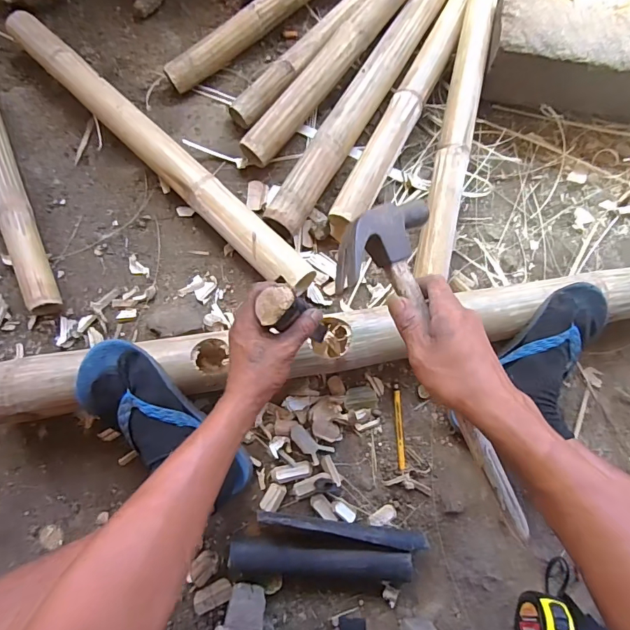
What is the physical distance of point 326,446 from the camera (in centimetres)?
60.9

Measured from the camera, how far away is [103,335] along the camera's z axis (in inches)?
24.62

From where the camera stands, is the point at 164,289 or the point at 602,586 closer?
the point at 602,586

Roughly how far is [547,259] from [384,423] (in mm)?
378

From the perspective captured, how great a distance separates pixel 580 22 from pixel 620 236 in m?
0.338

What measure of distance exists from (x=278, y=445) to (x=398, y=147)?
1.577 ft

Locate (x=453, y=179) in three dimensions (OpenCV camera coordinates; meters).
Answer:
(0.203, -0.199, 0.623)

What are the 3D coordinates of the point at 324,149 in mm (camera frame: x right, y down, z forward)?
(14, -244, 630)

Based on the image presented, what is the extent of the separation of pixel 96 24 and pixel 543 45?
759 mm

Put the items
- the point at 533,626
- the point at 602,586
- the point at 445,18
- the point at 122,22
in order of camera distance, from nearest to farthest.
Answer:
the point at 602,586, the point at 533,626, the point at 445,18, the point at 122,22

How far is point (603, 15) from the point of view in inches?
25.09

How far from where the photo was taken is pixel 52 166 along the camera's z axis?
0.712 m

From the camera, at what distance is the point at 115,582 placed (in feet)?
0.922

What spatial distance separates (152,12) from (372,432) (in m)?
0.822

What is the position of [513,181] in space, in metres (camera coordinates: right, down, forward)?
(0.338, -0.227, 0.722)

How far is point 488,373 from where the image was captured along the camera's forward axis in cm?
33.2

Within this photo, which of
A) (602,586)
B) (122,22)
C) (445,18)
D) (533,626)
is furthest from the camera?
(122,22)

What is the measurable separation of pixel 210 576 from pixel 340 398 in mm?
296

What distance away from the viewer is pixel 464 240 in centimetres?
68.5

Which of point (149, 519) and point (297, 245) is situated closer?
point (149, 519)

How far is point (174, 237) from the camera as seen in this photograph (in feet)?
2.167

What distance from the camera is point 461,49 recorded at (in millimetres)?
669

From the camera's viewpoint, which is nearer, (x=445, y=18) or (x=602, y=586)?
(x=602, y=586)
